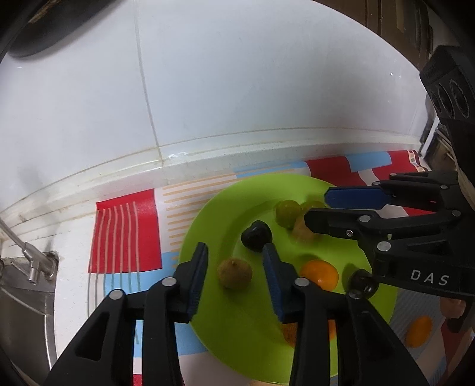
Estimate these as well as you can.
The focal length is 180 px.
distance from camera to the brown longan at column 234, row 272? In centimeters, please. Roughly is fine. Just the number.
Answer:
13
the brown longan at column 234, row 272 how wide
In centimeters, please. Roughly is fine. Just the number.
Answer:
3
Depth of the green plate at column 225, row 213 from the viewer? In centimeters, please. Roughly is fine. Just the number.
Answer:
18
